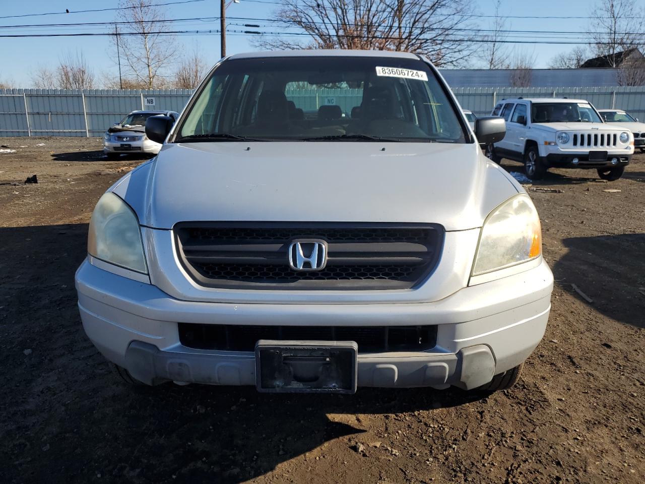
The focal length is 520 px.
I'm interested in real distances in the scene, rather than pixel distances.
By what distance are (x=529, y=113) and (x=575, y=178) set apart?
5.98 ft

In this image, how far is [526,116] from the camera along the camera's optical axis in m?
12.0

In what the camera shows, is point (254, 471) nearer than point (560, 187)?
Yes

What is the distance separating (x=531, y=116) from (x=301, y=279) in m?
11.4

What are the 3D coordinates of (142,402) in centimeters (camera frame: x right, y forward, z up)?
(-94, 272, -84)

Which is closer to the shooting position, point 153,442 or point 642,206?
point 153,442

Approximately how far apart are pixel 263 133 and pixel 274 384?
1.63 m

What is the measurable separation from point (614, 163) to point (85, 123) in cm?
2412

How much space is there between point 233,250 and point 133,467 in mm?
1040

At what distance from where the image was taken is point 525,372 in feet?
9.83

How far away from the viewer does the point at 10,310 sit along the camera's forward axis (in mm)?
3895

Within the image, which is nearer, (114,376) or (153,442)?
(153,442)

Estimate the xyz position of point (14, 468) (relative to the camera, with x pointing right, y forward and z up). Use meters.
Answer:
(-1.31, 2.21, -0.97)

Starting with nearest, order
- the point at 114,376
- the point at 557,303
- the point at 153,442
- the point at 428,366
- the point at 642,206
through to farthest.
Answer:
the point at 428,366 < the point at 153,442 < the point at 114,376 < the point at 557,303 < the point at 642,206

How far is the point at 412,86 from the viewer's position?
351 centimetres

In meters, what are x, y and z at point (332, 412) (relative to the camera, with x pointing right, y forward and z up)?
(0.05, 2.63, -0.87)

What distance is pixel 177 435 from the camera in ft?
8.00

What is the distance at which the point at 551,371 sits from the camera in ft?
9.89

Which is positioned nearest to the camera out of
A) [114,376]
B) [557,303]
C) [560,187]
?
[114,376]

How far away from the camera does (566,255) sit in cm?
544

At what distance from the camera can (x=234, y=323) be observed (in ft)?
6.48

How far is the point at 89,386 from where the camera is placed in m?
2.86

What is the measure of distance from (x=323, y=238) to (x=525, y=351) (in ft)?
3.29
